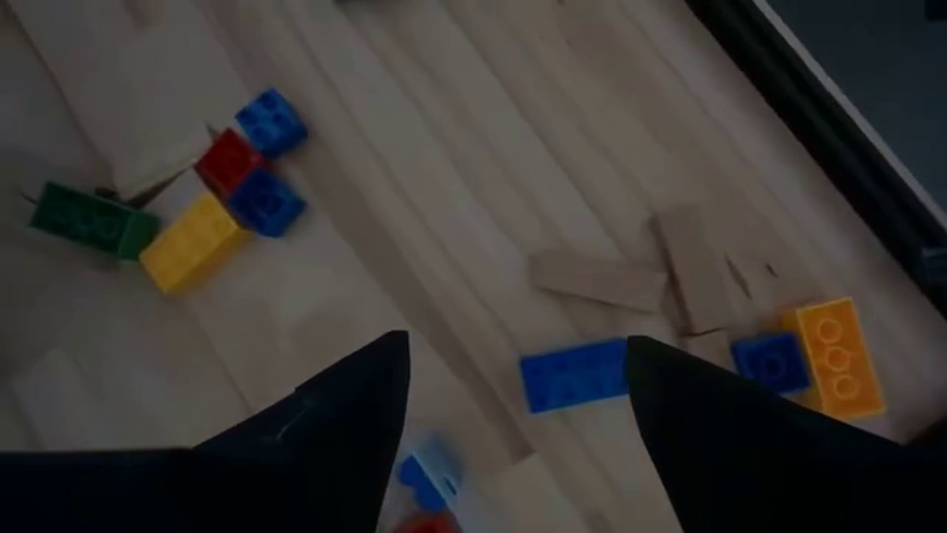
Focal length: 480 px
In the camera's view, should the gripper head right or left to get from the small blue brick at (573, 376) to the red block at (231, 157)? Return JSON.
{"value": "left"}

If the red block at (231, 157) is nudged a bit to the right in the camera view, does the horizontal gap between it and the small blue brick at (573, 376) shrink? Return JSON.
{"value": "yes"}

